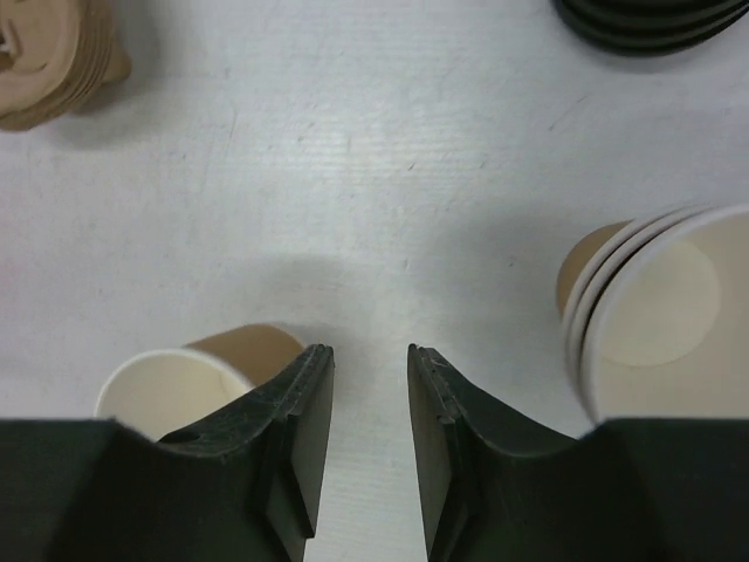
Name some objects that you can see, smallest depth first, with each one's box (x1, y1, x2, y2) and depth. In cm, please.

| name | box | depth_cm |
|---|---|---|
| stack of black lids | [554, 0, 749, 55] | 17.7 |
| stack of brown lids | [0, 0, 130, 131] | 20.4 |
| brown paper cup | [556, 221, 628, 315] | 21.5 |
| brown paper cup | [96, 324, 303, 440] | 22.4 |
| stack of paper cups | [557, 205, 749, 423] | 22.7 |
| brown paper cup | [102, 41, 132, 84] | 24.7 |

